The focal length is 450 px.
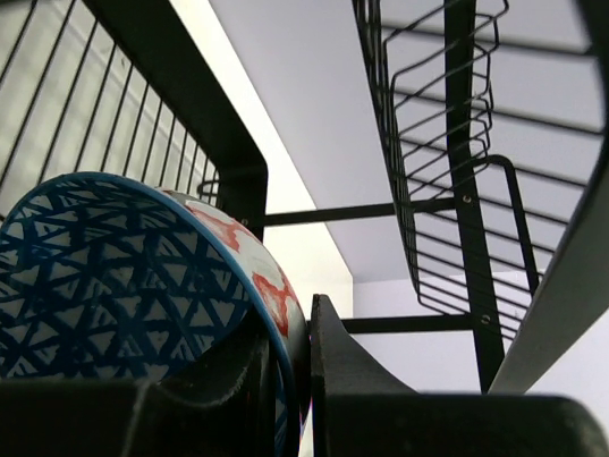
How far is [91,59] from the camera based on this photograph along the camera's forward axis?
0.955 ft

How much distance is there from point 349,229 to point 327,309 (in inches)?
31.53

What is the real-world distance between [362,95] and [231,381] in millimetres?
568

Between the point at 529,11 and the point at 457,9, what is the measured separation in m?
0.278

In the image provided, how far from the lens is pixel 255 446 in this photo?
0.069m

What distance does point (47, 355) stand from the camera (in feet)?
0.550

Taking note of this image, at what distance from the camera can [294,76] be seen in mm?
576

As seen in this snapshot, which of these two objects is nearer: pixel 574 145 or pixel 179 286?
pixel 179 286

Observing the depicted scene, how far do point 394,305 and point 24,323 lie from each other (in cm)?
101.8

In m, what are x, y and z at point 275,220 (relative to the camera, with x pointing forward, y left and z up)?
(0.389, 0.025, 0.007)

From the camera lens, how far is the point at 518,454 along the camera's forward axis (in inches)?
1.17

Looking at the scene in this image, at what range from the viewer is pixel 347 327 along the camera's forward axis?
32.4 cm

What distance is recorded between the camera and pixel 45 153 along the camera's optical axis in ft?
0.838

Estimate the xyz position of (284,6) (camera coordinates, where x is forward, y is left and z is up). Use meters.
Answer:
(0.491, 0.022, 0.241)

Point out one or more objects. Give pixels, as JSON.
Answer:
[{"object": "rack wires", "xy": [465, 143]}]

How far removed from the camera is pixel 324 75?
0.571m

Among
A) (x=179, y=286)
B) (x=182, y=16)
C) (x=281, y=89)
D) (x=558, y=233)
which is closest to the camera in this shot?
(x=179, y=286)

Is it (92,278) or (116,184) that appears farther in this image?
(92,278)
